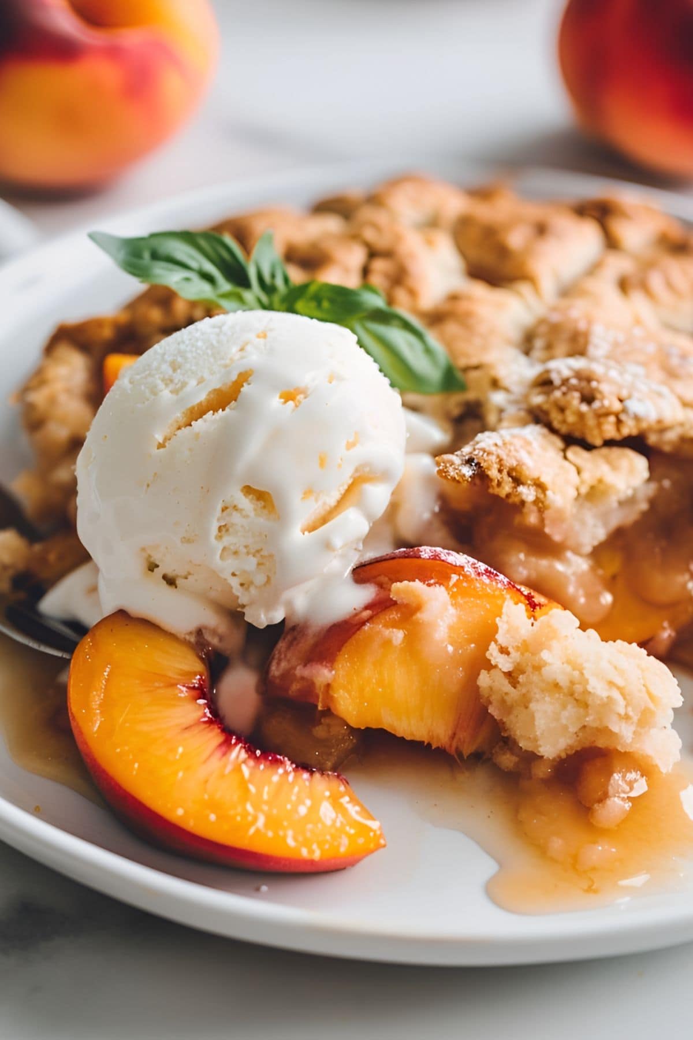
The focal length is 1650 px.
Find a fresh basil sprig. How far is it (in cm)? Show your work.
Location: (279, 293)
Edge pixels: (96, 231), (464, 381)
Apparent size = sqrt((464 - 96)**2 + (381 - 231)**2) = 397 px
Physical size ~ 7.5 cm
Depth = focal length * physical size / apparent size = 1650 * 7.5 / 397 = 31.2 cm
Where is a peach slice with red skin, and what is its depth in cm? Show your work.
Location: (198, 762)
Edge pixels: (74, 663), (339, 868)
Apparent size = sqrt((339 - 74)**2 + (868 - 663)**2) = 335 px
Physical size ~ 5.2 cm
Depth = focal length * physical size / apparent size = 1650 * 5.2 / 335 = 25.6 cm
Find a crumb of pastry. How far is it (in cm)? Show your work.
Location: (577, 691)
Edge pixels: (487, 653), (678, 738)
Apparent size = sqrt((678 - 487)**2 + (738 - 653)**2) = 209 px
Physical size ~ 3.4 cm
Depth = focal length * physical size / apparent size = 1650 * 3.4 / 209 = 26.8 cm
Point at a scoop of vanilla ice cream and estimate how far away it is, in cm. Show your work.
Location: (236, 470)
Edge pixels: (102, 601), (364, 352)
Apparent size = sqrt((364 - 102)**2 + (601 - 352)**2) = 361 px
Physical size ~ 6.1 cm
Depth = focal length * physical size / apparent size = 1650 * 6.1 / 361 = 27.9 cm
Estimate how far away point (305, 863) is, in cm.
24.9
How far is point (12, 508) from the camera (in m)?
0.33
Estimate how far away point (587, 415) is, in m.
0.30
